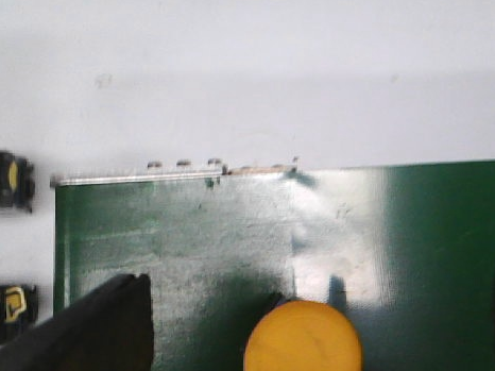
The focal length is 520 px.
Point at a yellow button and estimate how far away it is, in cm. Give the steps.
Pixel: (303, 360)
Endpoints: (243, 363), (361, 363)
Size in the image = 361 − 243 = 118 px
Physical size ≈ 3.6 cm
Depth = focal length × physical size ÷ size in the image = 520 × 3.6 ÷ 118 = 15.9 cm
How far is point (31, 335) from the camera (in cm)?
7.5
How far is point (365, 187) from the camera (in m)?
0.25
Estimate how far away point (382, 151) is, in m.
0.32
